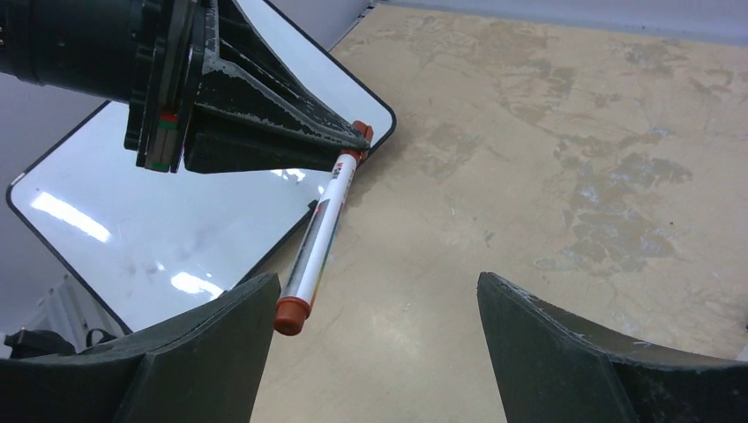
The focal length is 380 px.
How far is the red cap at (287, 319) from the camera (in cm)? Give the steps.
Real span: about 1.1 cm
Edges: (281, 333), (298, 297)
Span in pixels = sqrt((298 - 281)^2 + (333 - 297)^2) = 40 px
Distance = focal length * real span / span in pixels = 380 * 1.1 / 40 = 10.5 cm
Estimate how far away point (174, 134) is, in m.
0.159
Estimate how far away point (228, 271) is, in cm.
45.7
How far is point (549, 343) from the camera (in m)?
0.083
